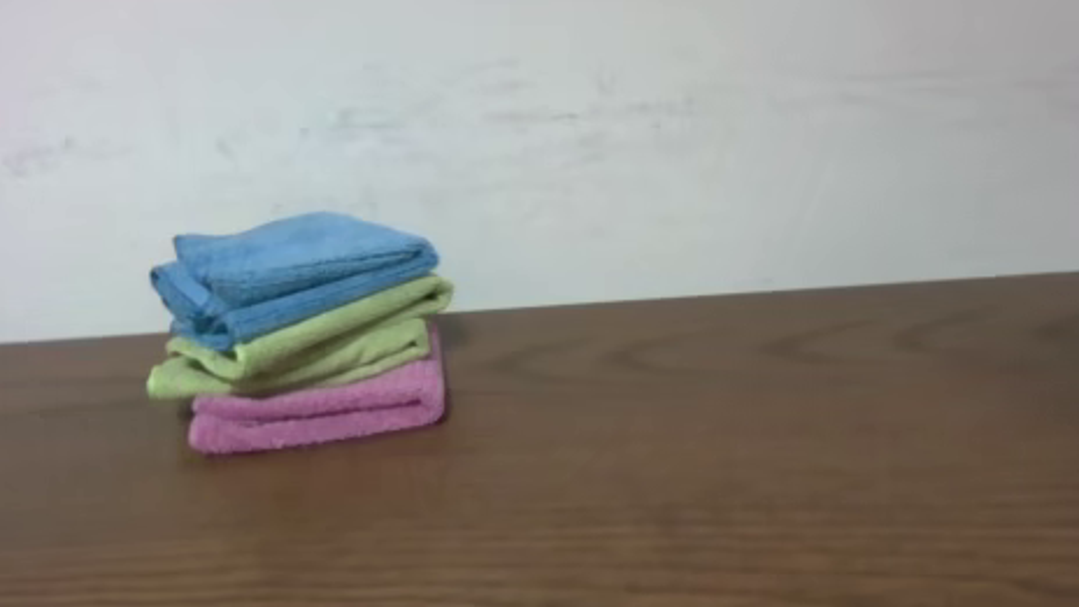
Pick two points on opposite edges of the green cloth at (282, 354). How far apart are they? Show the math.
True size ≈ 17.8 cm
Endpoints: (147, 388), (422, 320)
Size in the image = √((422 − 147)² + (388 − 320)²) = 283 px
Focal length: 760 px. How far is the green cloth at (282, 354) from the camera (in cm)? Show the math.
Distance = focal length × true size / size in the image = 760 × 17.8 / 283 = 47.8 cm
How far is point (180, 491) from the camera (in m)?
0.434
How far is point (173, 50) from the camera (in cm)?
58.3
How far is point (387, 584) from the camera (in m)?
0.356
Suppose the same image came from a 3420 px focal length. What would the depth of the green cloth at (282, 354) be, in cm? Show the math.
Distance = focal length × true size / size in the image = 3420 × 17.8 / 283 = 215.1 cm
